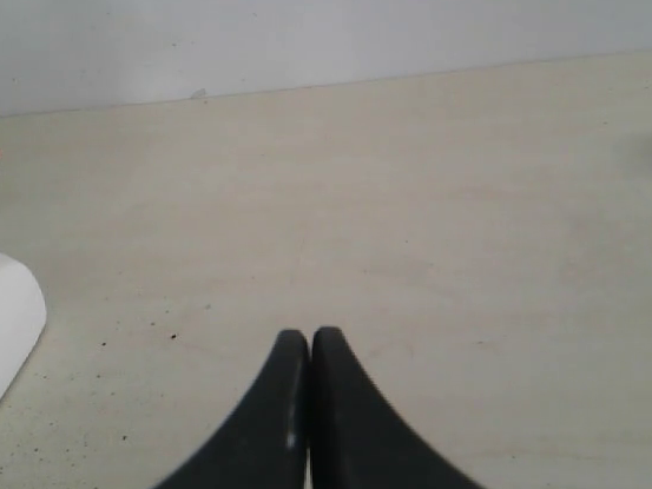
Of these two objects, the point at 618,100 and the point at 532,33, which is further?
the point at 532,33

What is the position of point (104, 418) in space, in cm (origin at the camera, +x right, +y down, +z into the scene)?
(-12.7, 10.0, 33.8)

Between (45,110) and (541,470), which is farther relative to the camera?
(45,110)

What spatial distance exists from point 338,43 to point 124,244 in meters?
0.323

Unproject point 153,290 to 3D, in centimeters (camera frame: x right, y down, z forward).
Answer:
(-12.5, 3.3, 42.1)

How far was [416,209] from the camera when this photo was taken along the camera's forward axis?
457 millimetres

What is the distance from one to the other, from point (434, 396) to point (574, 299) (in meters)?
0.113

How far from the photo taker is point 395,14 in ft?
1.979

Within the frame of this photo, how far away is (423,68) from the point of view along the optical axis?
0.639 meters

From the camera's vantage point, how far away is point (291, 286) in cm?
40.4

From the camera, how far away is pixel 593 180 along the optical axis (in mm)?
456

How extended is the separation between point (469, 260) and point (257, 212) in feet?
0.586

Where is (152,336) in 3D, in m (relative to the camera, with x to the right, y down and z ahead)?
(-0.114, 0.060, 0.384)

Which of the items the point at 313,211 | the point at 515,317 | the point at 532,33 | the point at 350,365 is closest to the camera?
the point at 350,365

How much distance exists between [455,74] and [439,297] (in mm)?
358

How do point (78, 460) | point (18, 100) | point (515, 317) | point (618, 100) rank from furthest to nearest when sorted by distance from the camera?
point (18, 100), point (618, 100), point (515, 317), point (78, 460)

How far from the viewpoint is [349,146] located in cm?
54.9

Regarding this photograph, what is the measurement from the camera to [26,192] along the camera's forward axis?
1.842 ft

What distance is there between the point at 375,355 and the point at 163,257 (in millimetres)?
194

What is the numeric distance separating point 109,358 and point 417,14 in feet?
1.487

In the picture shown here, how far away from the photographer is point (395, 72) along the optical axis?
643 mm

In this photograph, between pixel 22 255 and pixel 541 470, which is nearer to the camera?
pixel 541 470

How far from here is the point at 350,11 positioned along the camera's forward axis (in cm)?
60.3
